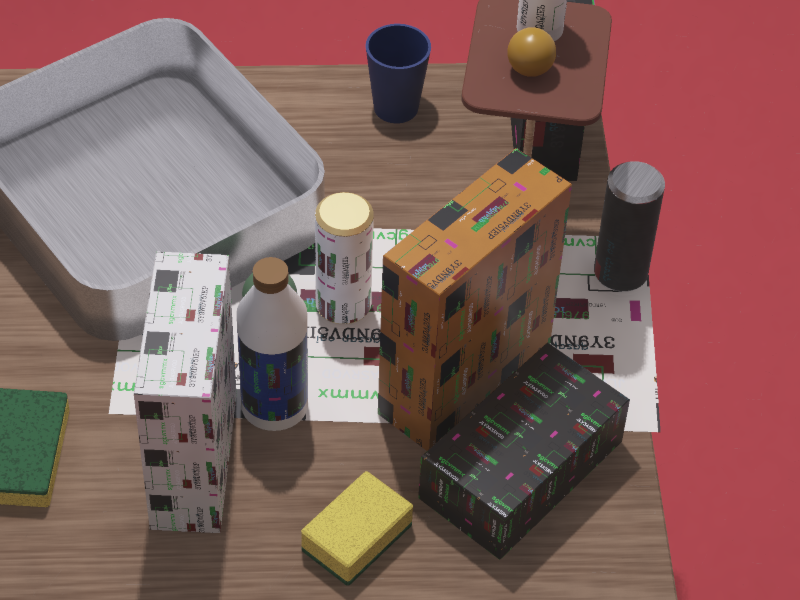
the cup at [397, 70] depth:
2.02m
the surface at [421, 217] camera depth:
2.01m
farther target (the surface at [414, 138], the box at [522, 449]):
the surface at [414, 138]
camera-to-bottle at [272, 349] distance:
1.75m
the surface at [117, 119] depth from viewpoint:
2.08m
farther from viewpoint the surface at [535, 195] vs the surface at [350, 93]:
the surface at [350, 93]
range to the surface at [402, 554]:
1.76m
lens-to-surface at [598, 53] distance:
1.81m
